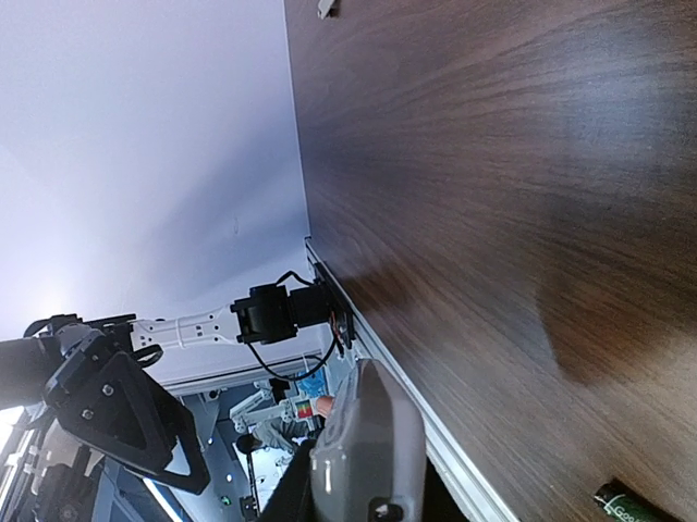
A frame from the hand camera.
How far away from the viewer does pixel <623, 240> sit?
Roughly 10.0 centimeters.
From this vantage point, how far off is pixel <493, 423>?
Roughly 19.8 centimeters.
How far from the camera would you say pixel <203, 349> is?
Roughly 76.6 centimeters.
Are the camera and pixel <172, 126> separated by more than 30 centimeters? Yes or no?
Yes.
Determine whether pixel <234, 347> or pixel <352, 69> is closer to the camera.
Pixel <352, 69>.
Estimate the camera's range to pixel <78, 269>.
Roughly 62.7 centimeters.
